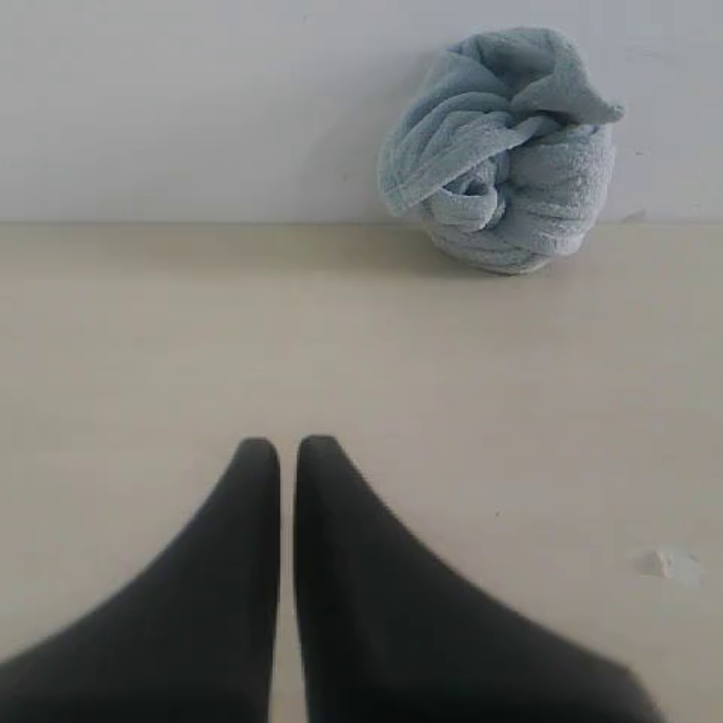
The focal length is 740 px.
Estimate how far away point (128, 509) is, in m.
0.380
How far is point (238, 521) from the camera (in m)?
0.087
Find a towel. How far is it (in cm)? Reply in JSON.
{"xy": [497, 157], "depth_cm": 54.4}
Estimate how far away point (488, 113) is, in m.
0.531
